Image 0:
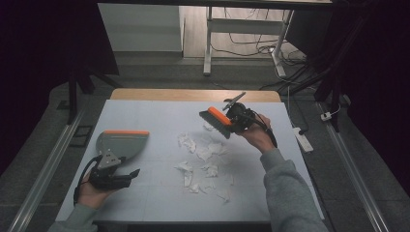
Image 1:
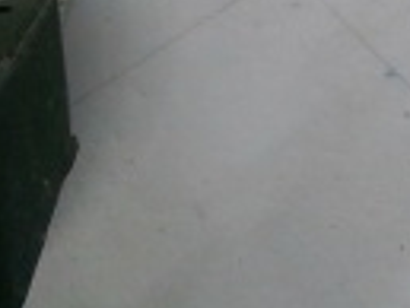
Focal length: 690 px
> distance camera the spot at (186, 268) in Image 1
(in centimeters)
15.7
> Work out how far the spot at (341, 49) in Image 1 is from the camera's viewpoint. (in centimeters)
17.7
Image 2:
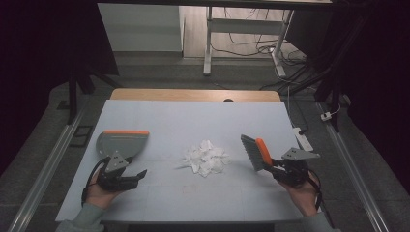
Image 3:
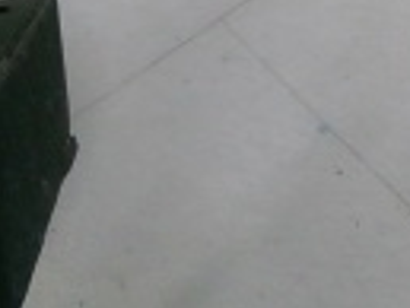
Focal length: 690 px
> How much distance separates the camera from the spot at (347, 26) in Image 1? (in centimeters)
18.0
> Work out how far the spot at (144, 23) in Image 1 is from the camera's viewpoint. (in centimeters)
18.5
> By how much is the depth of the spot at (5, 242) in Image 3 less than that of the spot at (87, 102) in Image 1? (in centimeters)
9.2
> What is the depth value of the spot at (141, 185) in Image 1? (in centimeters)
16.6
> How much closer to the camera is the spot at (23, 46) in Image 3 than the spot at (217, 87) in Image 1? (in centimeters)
8.1
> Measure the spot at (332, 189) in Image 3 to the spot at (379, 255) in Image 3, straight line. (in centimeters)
1.9
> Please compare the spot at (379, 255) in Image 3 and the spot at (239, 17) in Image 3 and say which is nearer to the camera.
spot at (379, 255) in Image 3
